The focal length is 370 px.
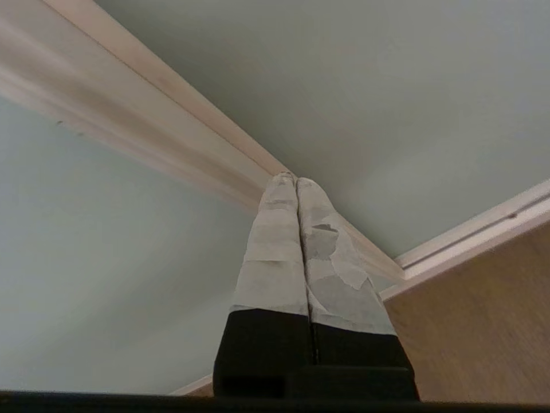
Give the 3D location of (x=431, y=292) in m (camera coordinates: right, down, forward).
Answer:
(0.316, 0.174, 0.758)

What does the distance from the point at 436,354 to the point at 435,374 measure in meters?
0.036

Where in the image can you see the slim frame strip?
[148,115]

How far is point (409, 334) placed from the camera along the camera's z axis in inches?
29.45

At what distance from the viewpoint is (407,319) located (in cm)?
75.8

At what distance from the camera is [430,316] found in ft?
2.445

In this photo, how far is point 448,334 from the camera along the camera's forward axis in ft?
2.380

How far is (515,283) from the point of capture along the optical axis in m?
0.714

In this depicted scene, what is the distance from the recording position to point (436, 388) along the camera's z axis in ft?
2.319

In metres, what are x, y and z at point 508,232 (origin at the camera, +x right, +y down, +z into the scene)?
(0.407, 0.046, 0.656)

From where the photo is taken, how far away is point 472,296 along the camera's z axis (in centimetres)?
73.1

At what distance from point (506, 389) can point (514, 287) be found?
0.608ft

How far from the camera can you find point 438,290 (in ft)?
2.474

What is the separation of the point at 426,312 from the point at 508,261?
0.605 ft

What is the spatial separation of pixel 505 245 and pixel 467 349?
0.703ft
